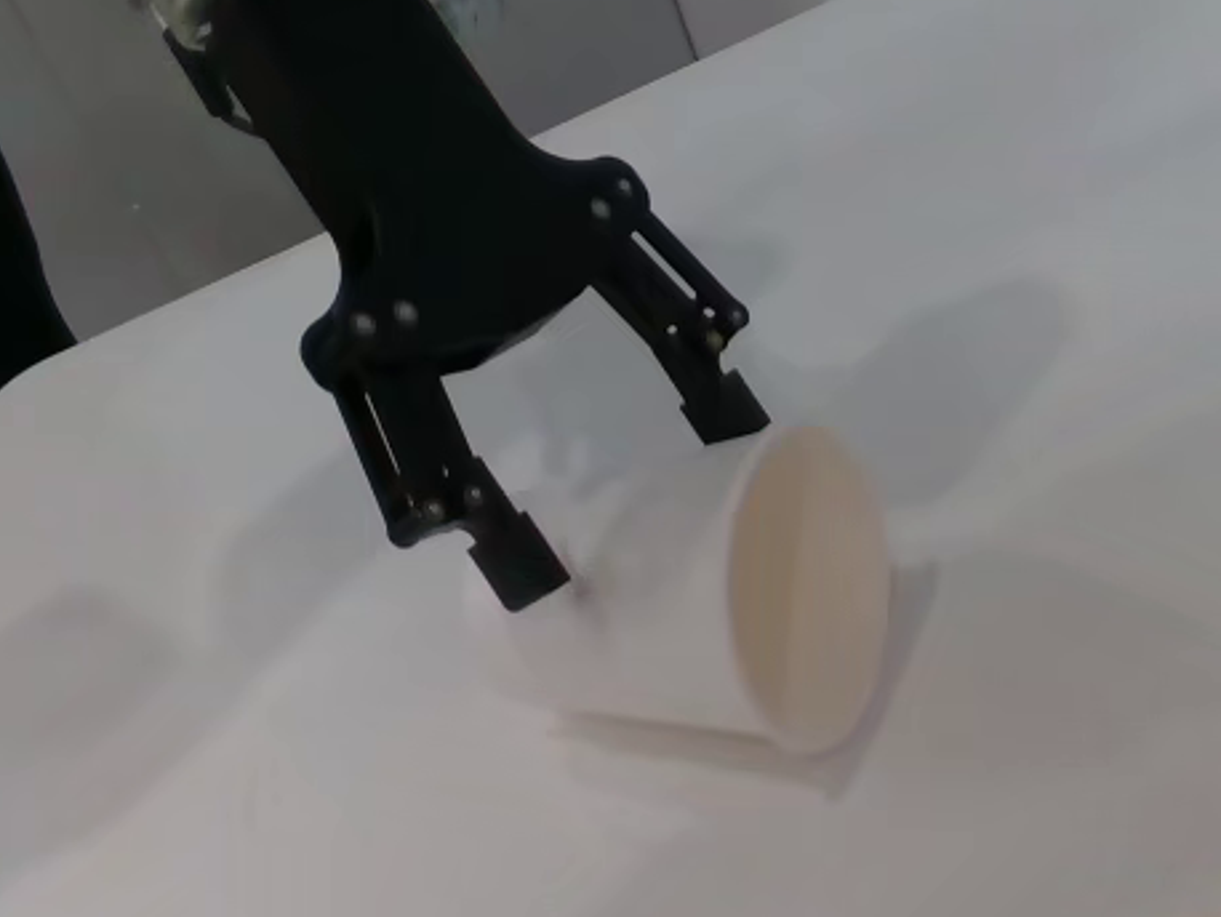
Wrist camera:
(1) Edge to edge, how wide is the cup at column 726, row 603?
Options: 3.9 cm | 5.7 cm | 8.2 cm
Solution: 8.2 cm
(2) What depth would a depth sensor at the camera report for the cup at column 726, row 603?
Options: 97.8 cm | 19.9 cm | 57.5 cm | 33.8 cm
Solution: 33.8 cm
